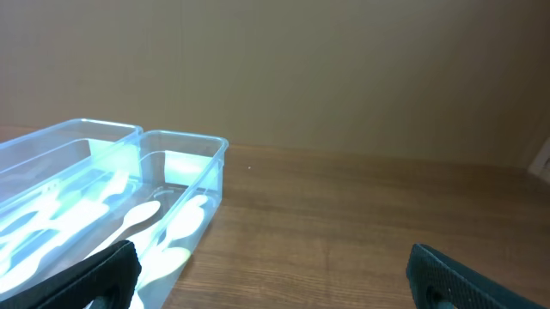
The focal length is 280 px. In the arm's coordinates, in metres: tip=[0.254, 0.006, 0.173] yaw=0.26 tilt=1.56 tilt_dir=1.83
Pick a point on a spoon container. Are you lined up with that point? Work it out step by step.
Spoon container: pixel (191, 225)
Spot straight below the gripper: below the picture
Offset right in the picture ≈ -0.093 m
Offset up in the picture ≈ 0.209 m
Picture right, in the arm's axes = (cos(yaw), sin(yaw)) = (cos(0.26), sin(0.26)) = (0.966, 0.257)
Picture up, in the arm's axes = (-sin(yaw), cos(yaw)) = (-0.257, 0.966)
Move = offset right × picture right + offset up × picture up = -0.093 × (0.966, 0.257) + 0.209 × (-0.257, 0.966) = (-0.144, 0.178) m
Goal = tip + move = (0.254, 0.006) + (-0.144, 0.178) = (0.110, 0.184) m
Length of the move = √((-0.144)² + 0.178²) = 0.229 m
Lined up (within 0.02 m)? 0.229 ≥ 0.02, so no
